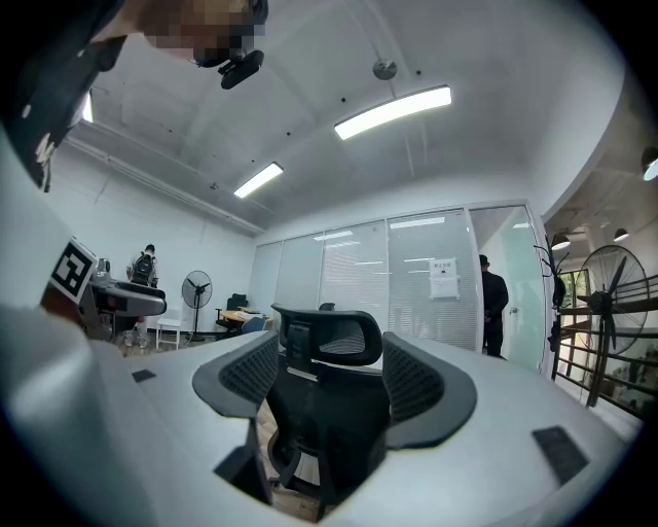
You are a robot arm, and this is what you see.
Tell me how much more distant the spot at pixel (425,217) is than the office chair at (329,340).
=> 1.39 m
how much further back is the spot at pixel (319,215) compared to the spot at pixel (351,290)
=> 0.63 m
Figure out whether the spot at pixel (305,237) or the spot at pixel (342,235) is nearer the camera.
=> The spot at pixel (342,235)
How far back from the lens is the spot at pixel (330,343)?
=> 0.36 m
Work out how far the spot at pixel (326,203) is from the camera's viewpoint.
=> 2.71 m
